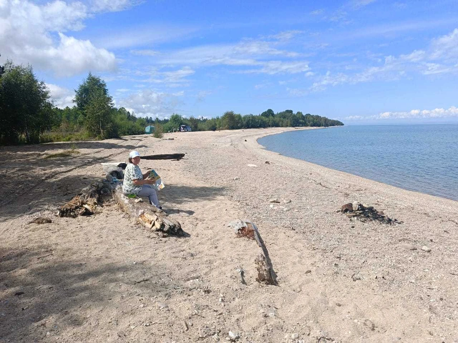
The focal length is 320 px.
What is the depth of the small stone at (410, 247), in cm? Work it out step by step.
Edge pixels: (401, 245), (417, 248)
Real span ≈ 36.5 cm
Apparent span = √((417 - 401)² + (248 - 245)²) = 16 px
Depth = focal length · real span / apparent span = 320 · 36.5 / 16 = 730.0 cm
